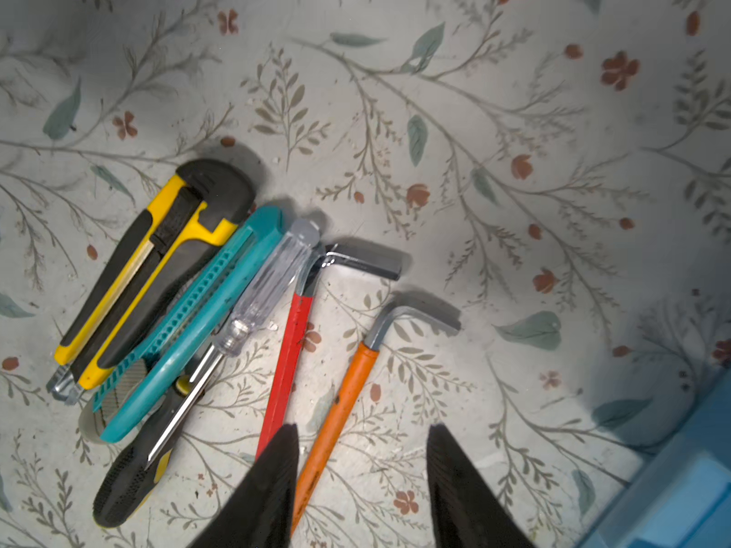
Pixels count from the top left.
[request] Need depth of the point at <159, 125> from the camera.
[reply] The camera is 0.164m from the point at <159, 125>.
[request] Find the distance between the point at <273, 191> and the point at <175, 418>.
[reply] approx 0.122m
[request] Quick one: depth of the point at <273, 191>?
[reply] Somewhere near 0.165m.
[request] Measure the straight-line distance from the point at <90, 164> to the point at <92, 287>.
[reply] Estimated: 0.065m.
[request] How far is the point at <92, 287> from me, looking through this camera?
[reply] Its depth is about 0.177m.
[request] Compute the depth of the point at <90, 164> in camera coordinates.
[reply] 0.168m.
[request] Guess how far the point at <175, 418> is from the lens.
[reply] Somewhere near 0.160m.
